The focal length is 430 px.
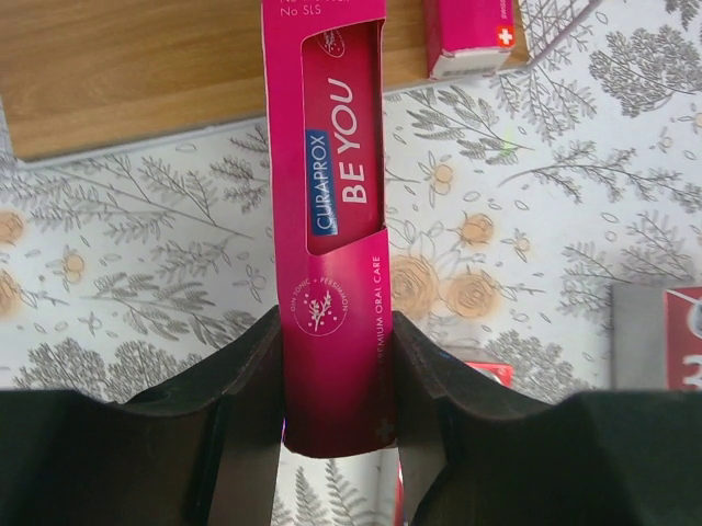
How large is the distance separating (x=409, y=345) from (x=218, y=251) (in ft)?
0.558

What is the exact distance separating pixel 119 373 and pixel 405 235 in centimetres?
18.6

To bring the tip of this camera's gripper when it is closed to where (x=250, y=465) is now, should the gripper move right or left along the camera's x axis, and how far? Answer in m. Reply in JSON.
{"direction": "left", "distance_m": 0.017}

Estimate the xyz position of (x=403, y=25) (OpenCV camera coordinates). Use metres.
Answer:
(0.034, -0.135, 0.239)

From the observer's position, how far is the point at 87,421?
38mm

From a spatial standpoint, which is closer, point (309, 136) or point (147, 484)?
point (147, 484)

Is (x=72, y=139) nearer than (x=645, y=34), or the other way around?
(x=72, y=139)

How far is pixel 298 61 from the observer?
127mm

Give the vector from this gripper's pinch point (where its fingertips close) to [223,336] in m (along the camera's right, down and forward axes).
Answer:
(-0.068, 0.023, 0.102)

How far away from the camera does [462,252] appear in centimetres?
25.6

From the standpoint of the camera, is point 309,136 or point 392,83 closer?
point 309,136

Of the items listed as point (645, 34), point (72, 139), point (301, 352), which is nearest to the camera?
point (301, 352)

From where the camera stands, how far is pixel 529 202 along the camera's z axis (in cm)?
25.7

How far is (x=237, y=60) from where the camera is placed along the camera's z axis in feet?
0.772

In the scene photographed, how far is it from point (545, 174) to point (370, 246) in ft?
0.583

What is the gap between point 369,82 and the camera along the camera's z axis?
14.0 cm

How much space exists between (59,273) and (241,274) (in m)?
0.105

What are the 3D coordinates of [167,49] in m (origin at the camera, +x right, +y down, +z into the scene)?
(-0.096, -0.119, 0.233)

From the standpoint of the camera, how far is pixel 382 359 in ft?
0.423

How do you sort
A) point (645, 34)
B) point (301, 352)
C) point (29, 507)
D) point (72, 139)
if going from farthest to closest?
point (645, 34) > point (72, 139) > point (301, 352) > point (29, 507)

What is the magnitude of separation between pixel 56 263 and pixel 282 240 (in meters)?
0.190

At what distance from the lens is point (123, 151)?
0.246m

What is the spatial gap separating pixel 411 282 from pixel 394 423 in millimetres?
133

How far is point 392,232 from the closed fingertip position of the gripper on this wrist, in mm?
115

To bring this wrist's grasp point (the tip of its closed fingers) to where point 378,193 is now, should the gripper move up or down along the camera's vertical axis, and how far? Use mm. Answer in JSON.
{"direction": "up", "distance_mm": 42}

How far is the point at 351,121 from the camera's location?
0.136m

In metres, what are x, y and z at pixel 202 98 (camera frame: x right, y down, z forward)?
(-0.077, -0.093, 0.235)
